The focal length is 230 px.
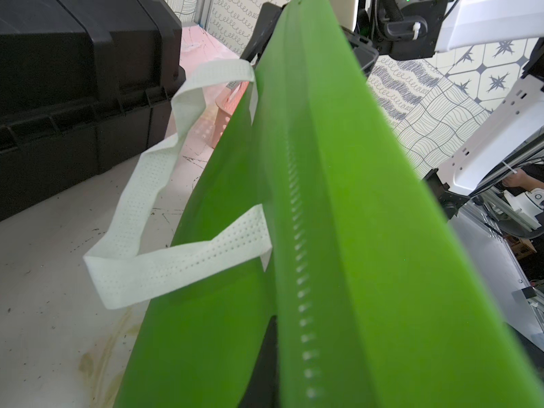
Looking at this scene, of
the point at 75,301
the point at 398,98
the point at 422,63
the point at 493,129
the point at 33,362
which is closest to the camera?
the point at 33,362

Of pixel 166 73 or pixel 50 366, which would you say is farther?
pixel 166 73

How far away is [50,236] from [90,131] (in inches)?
4.24

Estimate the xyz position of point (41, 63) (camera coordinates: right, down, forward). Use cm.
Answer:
(-16.6, -9.5, 17.3)

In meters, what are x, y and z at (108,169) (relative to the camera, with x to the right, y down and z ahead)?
(-0.207, -0.042, 0.305)

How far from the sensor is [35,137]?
0.187 m

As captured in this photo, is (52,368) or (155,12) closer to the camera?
(52,368)

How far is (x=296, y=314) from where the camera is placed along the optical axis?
0.069 metres

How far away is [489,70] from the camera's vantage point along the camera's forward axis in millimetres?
553

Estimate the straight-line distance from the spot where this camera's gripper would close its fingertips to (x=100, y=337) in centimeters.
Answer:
21.2

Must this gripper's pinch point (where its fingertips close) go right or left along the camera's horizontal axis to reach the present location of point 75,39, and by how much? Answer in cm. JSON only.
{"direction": "left", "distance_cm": 15.5}

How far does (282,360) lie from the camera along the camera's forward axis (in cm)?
6.8

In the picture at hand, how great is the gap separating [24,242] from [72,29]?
0.188m

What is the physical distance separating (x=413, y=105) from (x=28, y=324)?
2.831ft

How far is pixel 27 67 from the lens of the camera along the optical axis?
16.8cm

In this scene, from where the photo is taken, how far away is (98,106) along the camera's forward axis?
0.220 meters

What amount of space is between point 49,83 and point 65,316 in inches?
7.23

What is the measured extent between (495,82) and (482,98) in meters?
0.042

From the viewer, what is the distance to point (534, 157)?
0.608 metres

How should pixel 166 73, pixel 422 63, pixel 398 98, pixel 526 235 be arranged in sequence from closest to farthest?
pixel 166 73
pixel 422 63
pixel 398 98
pixel 526 235

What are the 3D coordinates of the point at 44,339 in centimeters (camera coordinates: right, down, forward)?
(-18.8, 10.5, 20.5)

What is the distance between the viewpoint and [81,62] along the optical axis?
193mm

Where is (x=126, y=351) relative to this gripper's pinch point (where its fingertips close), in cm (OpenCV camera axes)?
(-13.8, 7.8, 12.5)

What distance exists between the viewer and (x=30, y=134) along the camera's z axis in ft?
0.612

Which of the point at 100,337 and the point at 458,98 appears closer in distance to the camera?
the point at 100,337

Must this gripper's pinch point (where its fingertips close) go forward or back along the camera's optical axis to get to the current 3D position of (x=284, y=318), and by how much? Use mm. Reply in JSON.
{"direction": "back", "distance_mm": 24}

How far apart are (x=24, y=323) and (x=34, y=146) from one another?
13.7cm
